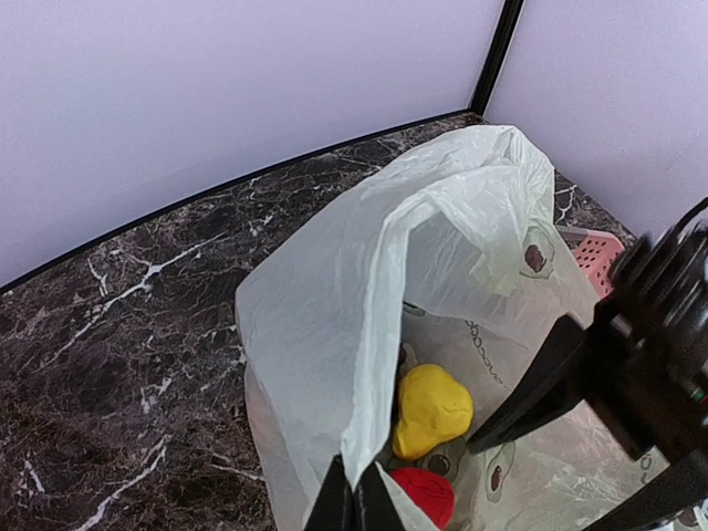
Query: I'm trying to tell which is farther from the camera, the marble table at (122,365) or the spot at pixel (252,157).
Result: The spot at pixel (252,157)
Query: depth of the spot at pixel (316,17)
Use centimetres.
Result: 44.7 cm
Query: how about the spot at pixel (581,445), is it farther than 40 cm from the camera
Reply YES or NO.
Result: NO
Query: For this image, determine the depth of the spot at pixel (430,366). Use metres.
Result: 0.313 m
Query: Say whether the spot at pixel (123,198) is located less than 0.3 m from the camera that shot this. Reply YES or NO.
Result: NO
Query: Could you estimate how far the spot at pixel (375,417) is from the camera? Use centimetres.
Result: 9.1 cm
